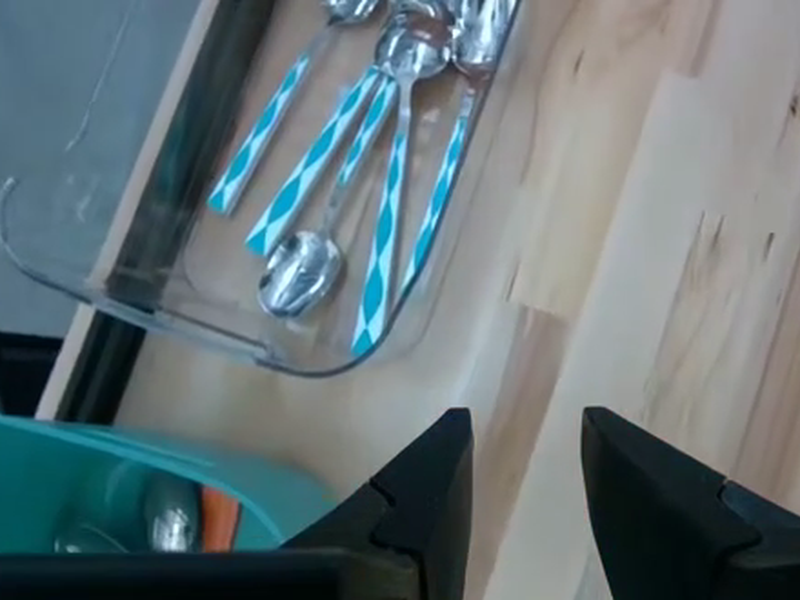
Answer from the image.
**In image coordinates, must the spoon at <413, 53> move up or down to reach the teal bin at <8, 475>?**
Down.

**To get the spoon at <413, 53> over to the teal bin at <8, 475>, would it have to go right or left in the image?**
Left.

